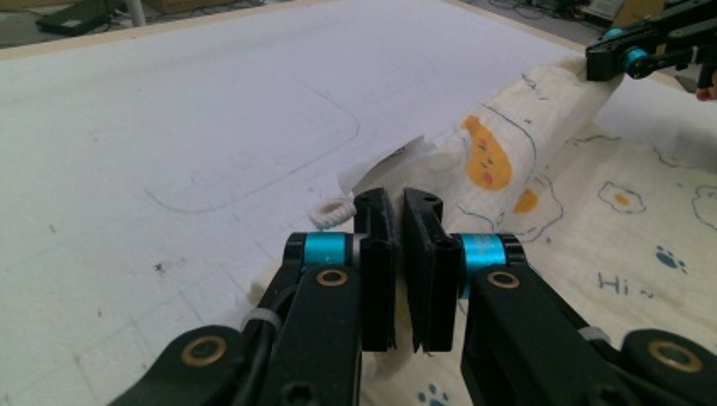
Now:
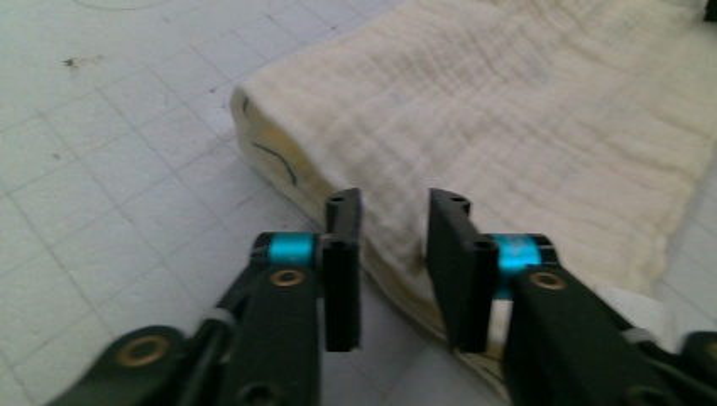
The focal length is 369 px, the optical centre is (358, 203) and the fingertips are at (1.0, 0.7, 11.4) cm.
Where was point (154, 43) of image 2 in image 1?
[227, 242]
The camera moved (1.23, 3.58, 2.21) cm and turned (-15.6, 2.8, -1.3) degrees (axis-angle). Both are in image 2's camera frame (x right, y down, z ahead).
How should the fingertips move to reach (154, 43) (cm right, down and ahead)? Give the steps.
Same point in image 1: (227, 242)
Lens distortion: small
Corrected for the turn = (227, 242) rotated by (15.6, -2.8, 1.3) degrees = (205, 137)
Parallax in y = 137 - 43 = 94 px
Pixels from centre = 137 - 203 = -66 px
Depth = (focal length × move down - pixels from centre × move ahead) / parallax = (369 × 3.58 - (-66) × 2.21) / 94 = (1321.02 - (-145.86)) / 94 = 1466.88 / 94 = 15.6 cm
Right of the camera = (x - centre x) × depth / focal length = (154 - 358) × 15.6 / 369 = -8.6 cm
Down from the camera = (y - centre y) × depth / focal length = (43 - 203) × 15.6 / 369 = -6.8 cm
From the fingertips = (right, down, depth) - fingertips = (-8.6, -6.8, 15.6) - (1.0, 0.7, 11.4) = (-9.6, -7.5, 4.2) cm
Between the fingers? no
